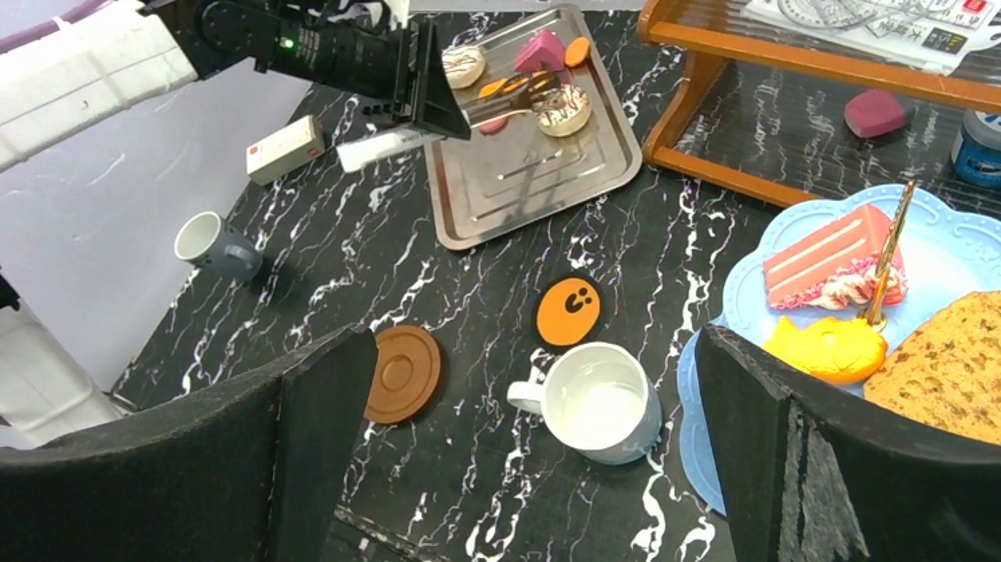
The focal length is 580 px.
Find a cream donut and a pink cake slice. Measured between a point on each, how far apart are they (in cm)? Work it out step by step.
Cream donut: pixel (562, 111), depth ≈ 70.9 cm
Pink cake slice: pixel (542, 54), depth ≈ 76.2 cm
Gap in the image plane ≈ 9.4 cm
Depth gap = 76.2 - 70.9 = 5.3 cm
Straight-line distance = √(gap in the image plane² + depth gap²) = √(9.4² + 5.3²) = 10.8 cm
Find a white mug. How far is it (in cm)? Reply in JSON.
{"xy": [594, 399], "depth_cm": 50.5}
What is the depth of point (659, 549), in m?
0.475
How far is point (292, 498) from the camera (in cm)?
10.4
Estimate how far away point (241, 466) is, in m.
0.087
